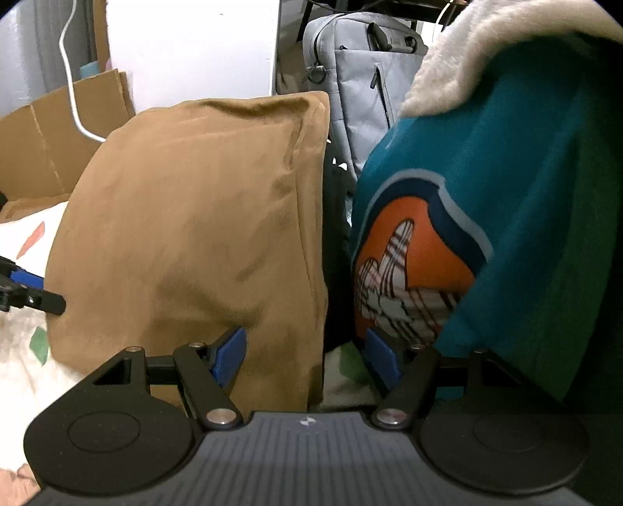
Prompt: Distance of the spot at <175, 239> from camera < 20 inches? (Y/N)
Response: Y.

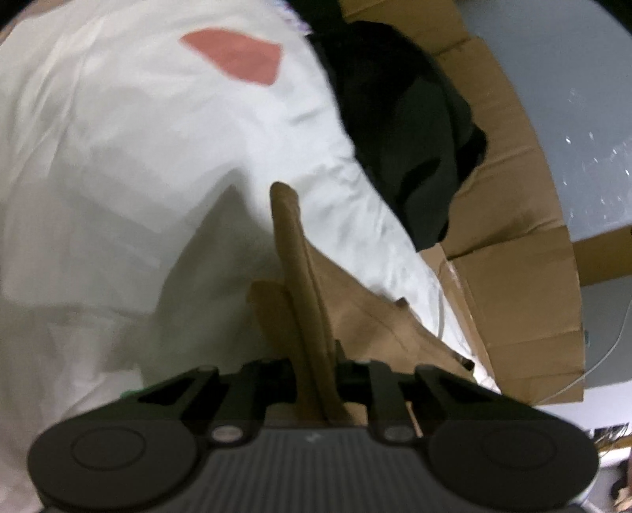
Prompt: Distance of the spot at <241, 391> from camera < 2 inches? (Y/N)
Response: N.

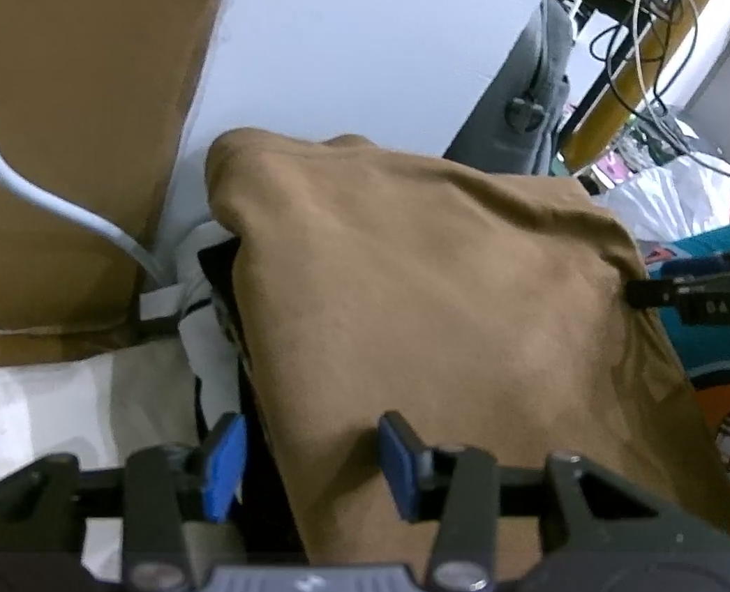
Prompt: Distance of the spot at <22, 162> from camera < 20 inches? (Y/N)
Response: Y.

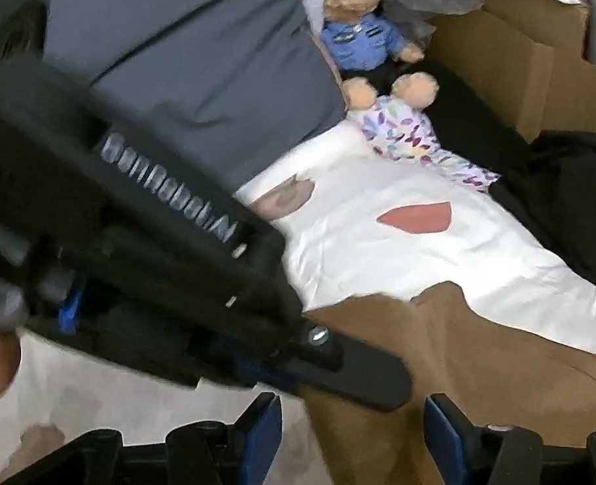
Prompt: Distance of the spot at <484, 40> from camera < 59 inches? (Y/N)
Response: Y.

